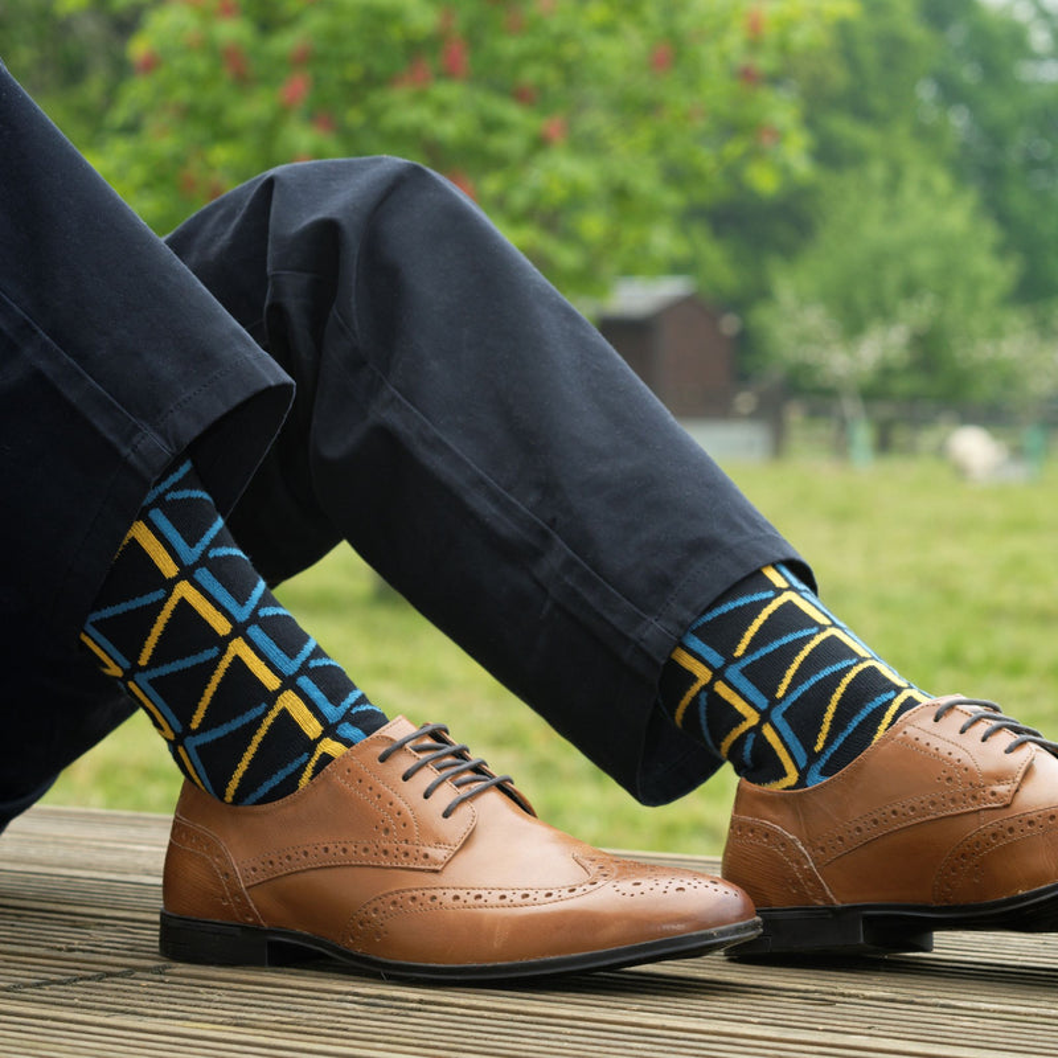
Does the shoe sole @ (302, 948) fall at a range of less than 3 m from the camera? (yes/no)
yes

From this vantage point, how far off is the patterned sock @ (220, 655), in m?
1.193 m

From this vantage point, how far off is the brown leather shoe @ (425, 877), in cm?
117.1 cm

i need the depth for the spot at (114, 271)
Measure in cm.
116.0 cm

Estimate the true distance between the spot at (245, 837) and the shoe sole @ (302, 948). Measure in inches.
2.5 in

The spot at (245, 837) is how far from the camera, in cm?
121.1 cm

